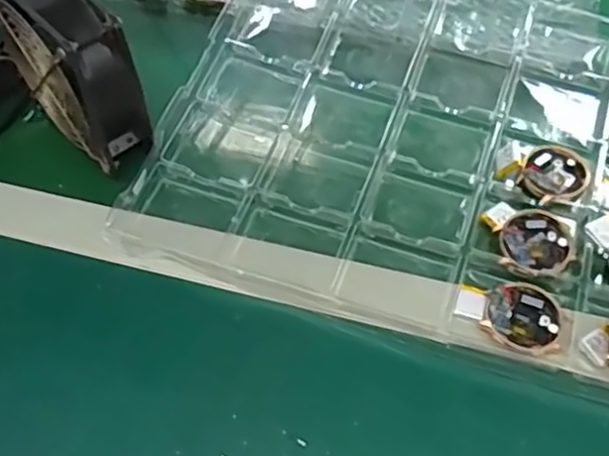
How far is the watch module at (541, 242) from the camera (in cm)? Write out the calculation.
Endpoints: (498, 242), (575, 242)
Physical span ≈ 4.9 cm
Apparent span = 575 − 498 = 77 px
Focal length ≈ 660 px
Depth = focal length × physical span ÷ apparent span = 660 × 4.9 ÷ 77 = 42.0 cm
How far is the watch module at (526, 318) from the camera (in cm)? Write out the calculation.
Endpoints: (481, 320), (563, 320)
Physical span ≈ 4.8 cm
Apparent span = 563 − 481 = 82 px
Depth = focal length × physical span ÷ apparent span = 660 × 4.8 ÷ 82 = 38.6 cm
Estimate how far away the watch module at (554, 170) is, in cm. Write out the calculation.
Endpoints: (517, 177), (591, 177)
Physical span ≈ 5.0 cm
Apparent span = 591 − 517 = 74 px
Depth = focal length × physical span ÷ apparent span = 660 × 5.0 ÷ 74 = 44.6 cm
